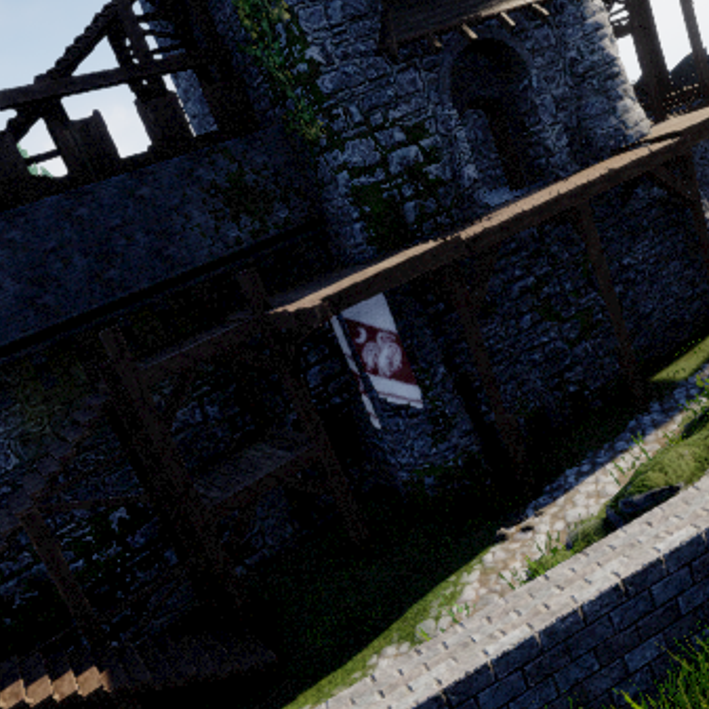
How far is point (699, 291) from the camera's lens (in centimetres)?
2009

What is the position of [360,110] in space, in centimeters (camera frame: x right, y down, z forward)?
(17, -591, 1636)

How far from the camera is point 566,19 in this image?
19.0 m

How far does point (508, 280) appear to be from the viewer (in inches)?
697

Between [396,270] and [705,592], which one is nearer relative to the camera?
[705,592]

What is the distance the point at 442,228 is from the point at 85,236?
8.67 m

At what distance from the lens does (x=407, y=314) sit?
16134 mm

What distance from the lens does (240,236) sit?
17122mm

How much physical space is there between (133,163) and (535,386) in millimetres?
11678

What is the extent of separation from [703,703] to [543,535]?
31.3 ft

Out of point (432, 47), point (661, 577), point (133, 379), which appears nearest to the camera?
point (661, 577)

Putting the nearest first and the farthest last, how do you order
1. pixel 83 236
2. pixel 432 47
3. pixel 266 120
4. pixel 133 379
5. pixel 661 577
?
pixel 661 577 → pixel 133 379 → pixel 83 236 → pixel 432 47 → pixel 266 120

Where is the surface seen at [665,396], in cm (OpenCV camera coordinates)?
(798, 107, 1710)

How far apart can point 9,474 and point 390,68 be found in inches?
512

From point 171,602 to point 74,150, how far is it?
1119 cm

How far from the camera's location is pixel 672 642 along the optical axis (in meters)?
4.98

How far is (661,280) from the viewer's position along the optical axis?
64.7 ft

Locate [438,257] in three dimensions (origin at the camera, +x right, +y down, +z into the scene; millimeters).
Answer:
(1754, -1999, 13894)

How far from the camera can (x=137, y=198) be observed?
15.8 metres

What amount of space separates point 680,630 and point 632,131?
17.7 meters

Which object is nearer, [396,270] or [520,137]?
[396,270]

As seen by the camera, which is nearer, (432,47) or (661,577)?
(661,577)

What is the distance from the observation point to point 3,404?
14679mm
